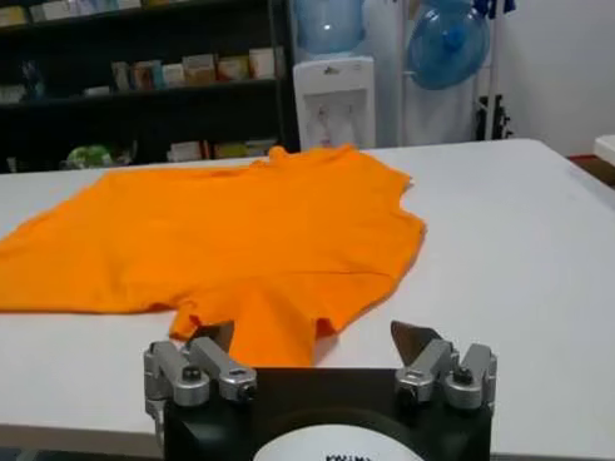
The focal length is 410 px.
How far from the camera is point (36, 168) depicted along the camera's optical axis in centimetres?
201.5

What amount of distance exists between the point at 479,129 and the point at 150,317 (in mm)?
1772

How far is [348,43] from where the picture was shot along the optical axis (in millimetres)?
1566

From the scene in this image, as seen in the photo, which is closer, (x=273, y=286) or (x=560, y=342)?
(x=560, y=342)

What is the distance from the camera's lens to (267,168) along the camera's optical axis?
68.2 centimetres

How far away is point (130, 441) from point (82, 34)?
2190 millimetres

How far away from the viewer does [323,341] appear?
314 mm

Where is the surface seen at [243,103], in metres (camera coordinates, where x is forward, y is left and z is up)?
(1.935, 0.303, 0.598)

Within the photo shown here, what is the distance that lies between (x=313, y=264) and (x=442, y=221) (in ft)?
0.552

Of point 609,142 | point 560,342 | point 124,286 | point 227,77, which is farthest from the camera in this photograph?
point 227,77

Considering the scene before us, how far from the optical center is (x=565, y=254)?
15.27 inches

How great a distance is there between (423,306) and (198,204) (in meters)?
0.359

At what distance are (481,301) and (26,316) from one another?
0.412m

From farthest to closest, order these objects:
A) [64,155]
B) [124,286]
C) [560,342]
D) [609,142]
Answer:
1. [64,155]
2. [609,142]
3. [124,286]
4. [560,342]

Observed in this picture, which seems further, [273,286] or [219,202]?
[219,202]

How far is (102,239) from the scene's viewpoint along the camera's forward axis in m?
0.508

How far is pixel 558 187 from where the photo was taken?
0.526m

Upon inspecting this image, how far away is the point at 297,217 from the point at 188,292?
0.603ft

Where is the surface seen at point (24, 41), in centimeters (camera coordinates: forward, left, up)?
(195.1, 138.0, 91.7)

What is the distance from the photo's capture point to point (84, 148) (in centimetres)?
192.1

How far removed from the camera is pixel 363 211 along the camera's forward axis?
20.02 inches

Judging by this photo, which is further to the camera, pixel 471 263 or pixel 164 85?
pixel 164 85

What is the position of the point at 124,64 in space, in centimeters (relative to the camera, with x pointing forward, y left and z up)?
(189.7, 85.7, 77.6)
